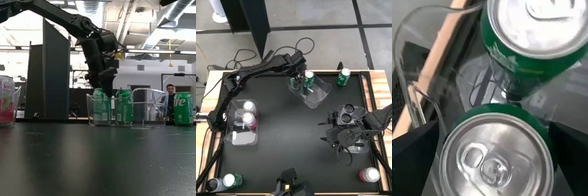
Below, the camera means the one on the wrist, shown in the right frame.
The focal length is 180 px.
<question>Is 0.09 metres more than the distance from the fingertips to the green soda can at 493,163? (yes/no)</question>
<answer>Yes</answer>
